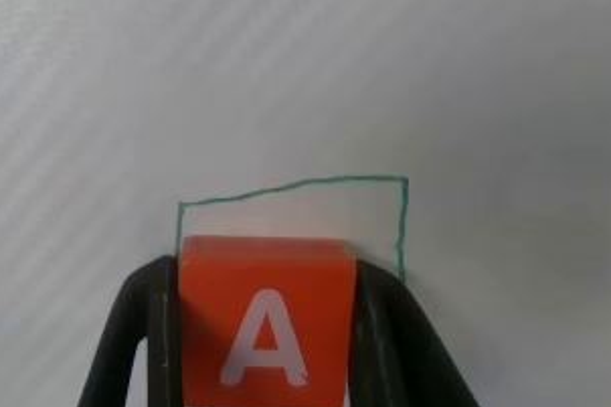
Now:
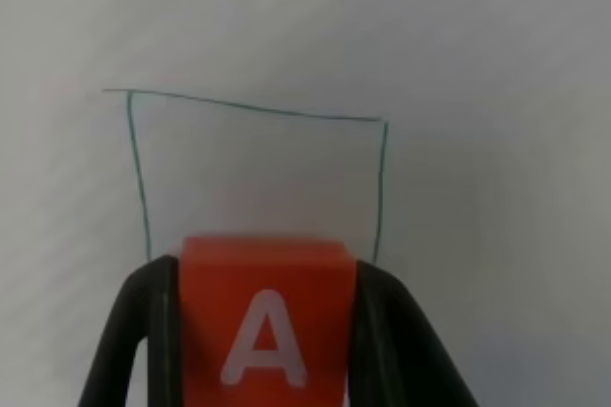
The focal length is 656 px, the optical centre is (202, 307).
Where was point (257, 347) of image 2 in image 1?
moved
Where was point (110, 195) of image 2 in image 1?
out of view
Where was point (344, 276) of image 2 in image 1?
on the gripper
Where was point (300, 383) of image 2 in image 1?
moved
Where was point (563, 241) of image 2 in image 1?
out of view
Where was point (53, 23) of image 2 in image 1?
out of view
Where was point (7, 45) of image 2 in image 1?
out of view
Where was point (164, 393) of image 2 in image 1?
on the gripper
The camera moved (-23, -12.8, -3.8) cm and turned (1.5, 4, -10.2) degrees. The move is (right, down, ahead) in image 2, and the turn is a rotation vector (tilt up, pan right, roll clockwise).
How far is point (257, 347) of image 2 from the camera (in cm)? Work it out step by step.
Match in image 1: it moved, so can't triangulate
Estimated depth ≈ 11.2 cm
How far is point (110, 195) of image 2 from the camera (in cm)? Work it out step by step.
Match in image 1: out of view, so can't triangulate
Estimated depth ≈ 12.8 cm
